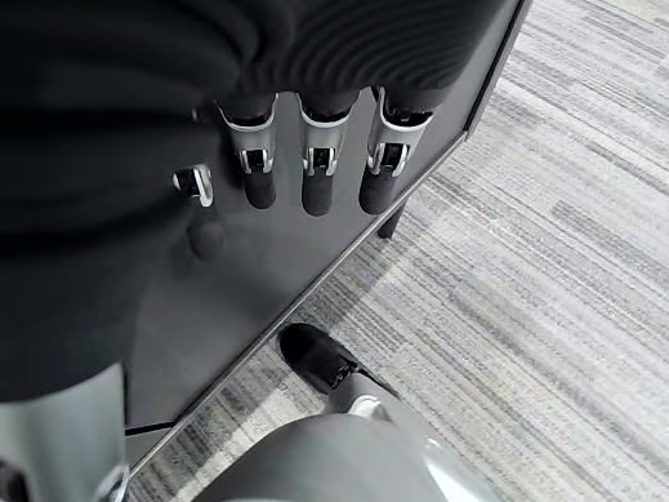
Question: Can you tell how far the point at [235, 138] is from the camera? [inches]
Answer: Its depth is about 5.7 in.

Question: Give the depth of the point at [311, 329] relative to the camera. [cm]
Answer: Somewhere near 56.6 cm.

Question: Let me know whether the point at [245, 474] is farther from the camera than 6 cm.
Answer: yes

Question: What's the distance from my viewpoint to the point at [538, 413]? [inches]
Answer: Estimated at 20.9 in.

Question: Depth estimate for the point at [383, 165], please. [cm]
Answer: That's 16.5 cm.

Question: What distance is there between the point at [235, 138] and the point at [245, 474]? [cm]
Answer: It's about 10.8 cm.

